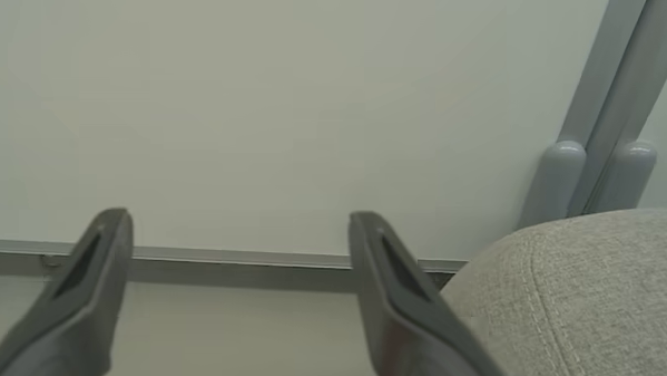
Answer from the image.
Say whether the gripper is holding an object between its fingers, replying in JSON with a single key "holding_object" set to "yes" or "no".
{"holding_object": "no"}
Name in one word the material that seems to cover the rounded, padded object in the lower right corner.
Fabric
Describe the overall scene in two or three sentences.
Two dark grey gripper fingers reach in from the bottom of the view toward a large, plain white panel with a grey metallic edge along its bottom. On the right, there are grey upright parts with rounded ends beside the panel. A rounded, light grey padded object with a stitched seam fills the lower right corner.
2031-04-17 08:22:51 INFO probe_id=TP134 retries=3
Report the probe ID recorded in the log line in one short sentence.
The probe ID is TP134.
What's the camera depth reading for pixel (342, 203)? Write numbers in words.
Fifty-nine centimetres.
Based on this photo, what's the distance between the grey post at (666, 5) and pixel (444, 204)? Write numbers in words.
Twenty-five centimetres.
